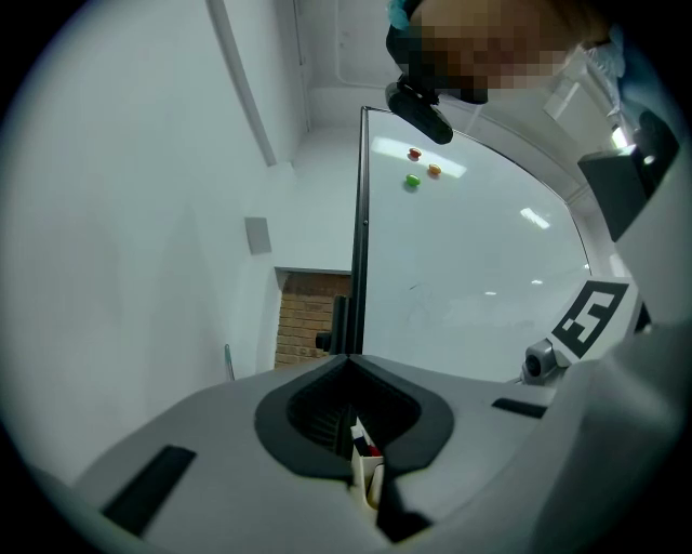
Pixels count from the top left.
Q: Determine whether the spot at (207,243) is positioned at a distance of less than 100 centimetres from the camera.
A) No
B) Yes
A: B
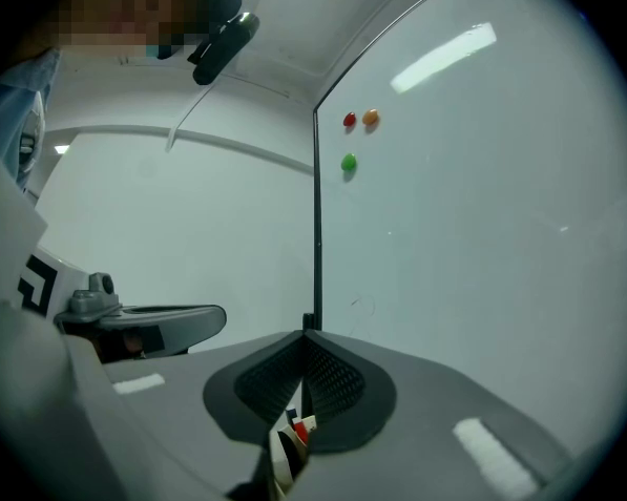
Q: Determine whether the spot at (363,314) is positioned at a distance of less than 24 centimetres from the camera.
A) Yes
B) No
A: A
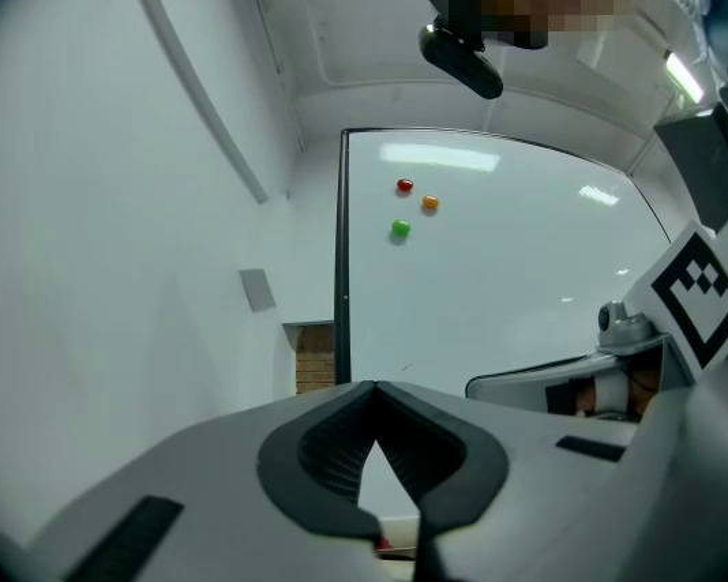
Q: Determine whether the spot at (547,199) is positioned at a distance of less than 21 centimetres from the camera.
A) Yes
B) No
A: B
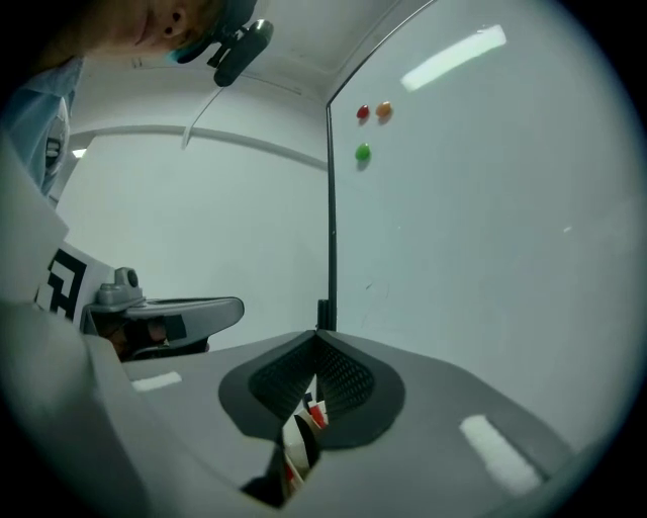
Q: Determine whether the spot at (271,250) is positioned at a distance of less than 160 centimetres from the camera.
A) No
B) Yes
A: B
